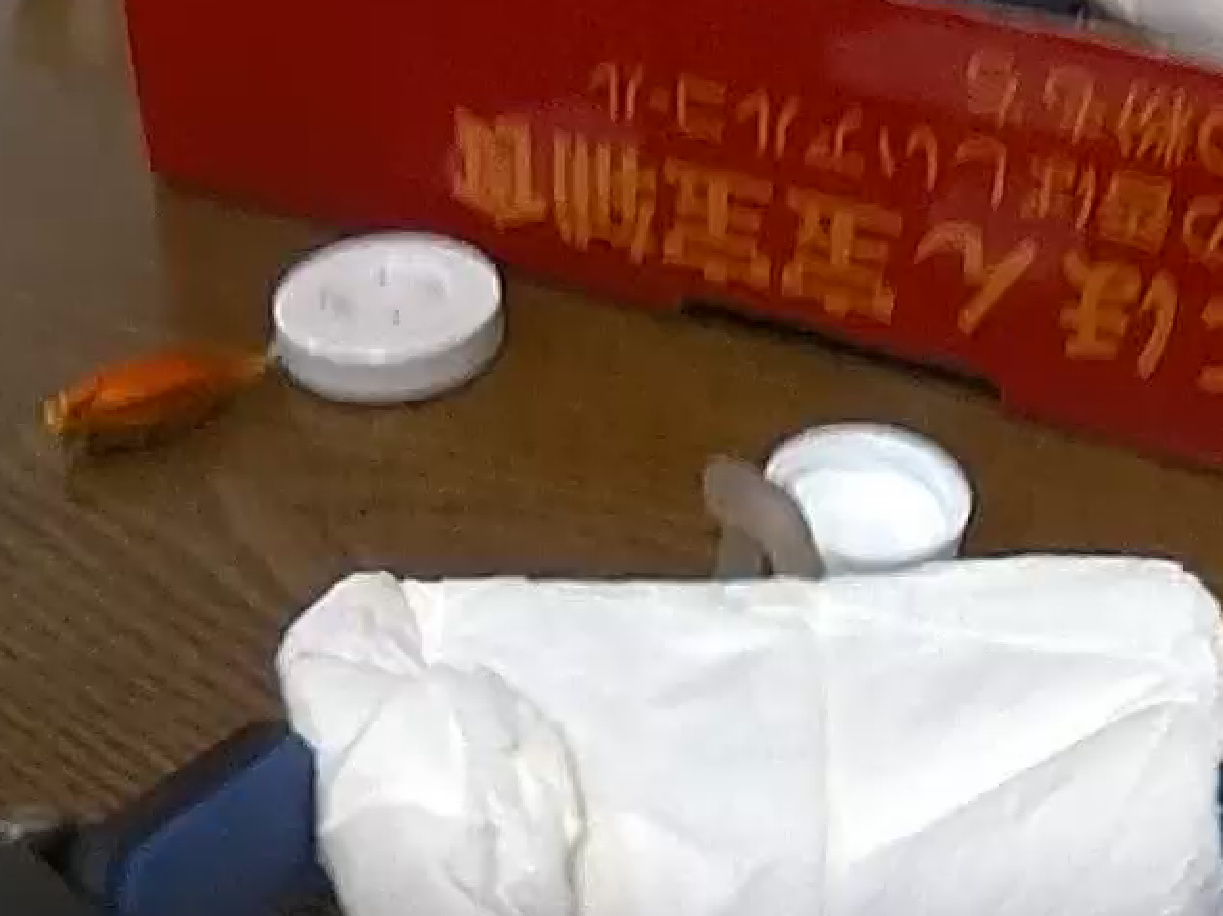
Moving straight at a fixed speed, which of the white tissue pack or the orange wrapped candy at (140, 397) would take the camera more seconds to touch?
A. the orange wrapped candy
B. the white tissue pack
A.
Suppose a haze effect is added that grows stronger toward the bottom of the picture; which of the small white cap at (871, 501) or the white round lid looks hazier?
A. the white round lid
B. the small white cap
B.
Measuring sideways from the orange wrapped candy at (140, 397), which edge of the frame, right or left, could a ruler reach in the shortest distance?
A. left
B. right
A.
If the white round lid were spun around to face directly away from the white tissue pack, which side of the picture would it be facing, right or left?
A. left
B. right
A.
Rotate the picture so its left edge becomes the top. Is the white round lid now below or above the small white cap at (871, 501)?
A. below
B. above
B.
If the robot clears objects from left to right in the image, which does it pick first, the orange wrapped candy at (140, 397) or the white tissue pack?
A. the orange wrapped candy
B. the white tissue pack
A.
